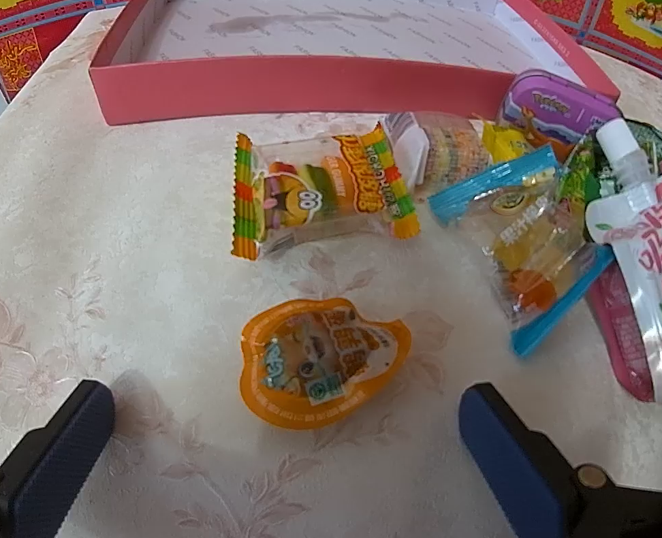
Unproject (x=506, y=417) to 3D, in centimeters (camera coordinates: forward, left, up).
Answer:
(9.0, -4.3, -3.5)

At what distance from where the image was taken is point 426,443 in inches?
4.34

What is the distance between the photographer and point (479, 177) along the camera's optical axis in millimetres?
142

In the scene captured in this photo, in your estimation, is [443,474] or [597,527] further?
[443,474]

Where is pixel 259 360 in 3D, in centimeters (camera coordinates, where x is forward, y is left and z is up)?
(10.8, 1.9, -2.4)

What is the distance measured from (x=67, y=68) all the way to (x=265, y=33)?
12.7cm

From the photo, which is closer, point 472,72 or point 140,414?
point 140,414

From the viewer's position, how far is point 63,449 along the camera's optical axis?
2.87 inches

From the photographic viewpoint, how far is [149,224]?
14.3 cm

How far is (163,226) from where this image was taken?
0.143 metres

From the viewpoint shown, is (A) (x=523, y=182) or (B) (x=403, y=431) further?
(A) (x=523, y=182)

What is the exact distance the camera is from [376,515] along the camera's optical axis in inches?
3.85

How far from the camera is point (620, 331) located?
0.408 feet

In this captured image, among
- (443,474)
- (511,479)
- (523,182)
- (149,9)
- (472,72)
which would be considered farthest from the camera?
(149,9)

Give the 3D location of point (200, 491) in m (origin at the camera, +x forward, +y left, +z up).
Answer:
(0.096, 0.033, -0.060)

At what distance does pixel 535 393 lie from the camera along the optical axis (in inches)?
4.76

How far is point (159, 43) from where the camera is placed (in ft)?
0.715

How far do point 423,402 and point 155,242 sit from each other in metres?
0.105

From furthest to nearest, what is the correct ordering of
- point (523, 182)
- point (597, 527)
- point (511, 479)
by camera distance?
1. point (523, 182)
2. point (511, 479)
3. point (597, 527)

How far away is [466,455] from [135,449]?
9.5cm

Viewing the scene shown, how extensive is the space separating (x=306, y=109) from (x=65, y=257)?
0.405 feet

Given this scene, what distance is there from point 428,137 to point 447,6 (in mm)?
225

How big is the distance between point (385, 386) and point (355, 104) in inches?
5.04
